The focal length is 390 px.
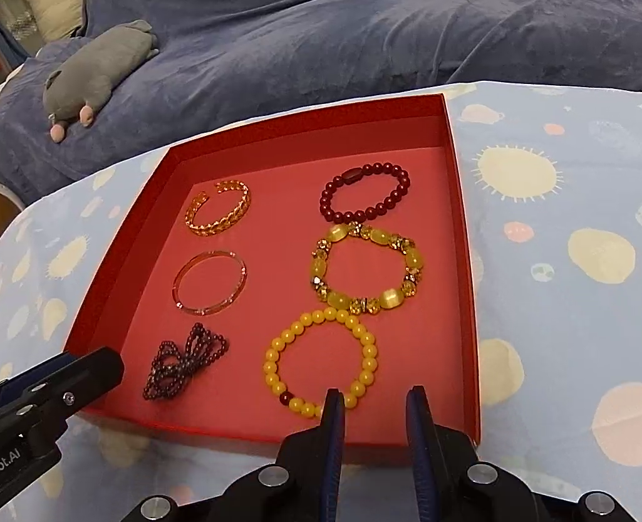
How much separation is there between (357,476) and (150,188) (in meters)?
0.269

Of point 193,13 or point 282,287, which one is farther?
point 193,13

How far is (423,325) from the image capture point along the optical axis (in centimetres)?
20.0

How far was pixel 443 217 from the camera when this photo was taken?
244mm

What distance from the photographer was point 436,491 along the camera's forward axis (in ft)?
0.225

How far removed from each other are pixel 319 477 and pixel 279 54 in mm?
829

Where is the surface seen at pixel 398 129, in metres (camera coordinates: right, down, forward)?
(0.057, -0.103, 0.286)

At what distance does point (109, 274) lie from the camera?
0.839 ft

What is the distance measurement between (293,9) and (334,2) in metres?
0.138

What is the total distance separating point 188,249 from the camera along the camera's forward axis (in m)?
0.302

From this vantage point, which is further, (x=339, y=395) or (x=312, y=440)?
(x=339, y=395)

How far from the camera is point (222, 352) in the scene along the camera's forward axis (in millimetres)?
227

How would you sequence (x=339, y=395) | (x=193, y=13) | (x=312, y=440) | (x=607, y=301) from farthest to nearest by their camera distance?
(x=193, y=13) → (x=607, y=301) → (x=339, y=395) → (x=312, y=440)

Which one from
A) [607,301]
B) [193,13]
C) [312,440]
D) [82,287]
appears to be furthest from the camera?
[193,13]

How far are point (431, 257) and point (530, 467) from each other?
13.3 centimetres

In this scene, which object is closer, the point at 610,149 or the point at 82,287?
the point at 610,149

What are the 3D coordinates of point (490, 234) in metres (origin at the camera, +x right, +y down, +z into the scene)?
(0.104, -0.019, 0.225)

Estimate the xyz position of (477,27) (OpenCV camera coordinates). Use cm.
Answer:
(28.9, -47.8, 62.9)

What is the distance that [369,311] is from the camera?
0.214 m

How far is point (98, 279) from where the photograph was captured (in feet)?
0.801

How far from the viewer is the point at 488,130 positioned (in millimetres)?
293

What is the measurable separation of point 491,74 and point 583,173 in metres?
0.553

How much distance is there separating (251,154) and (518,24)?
654 mm
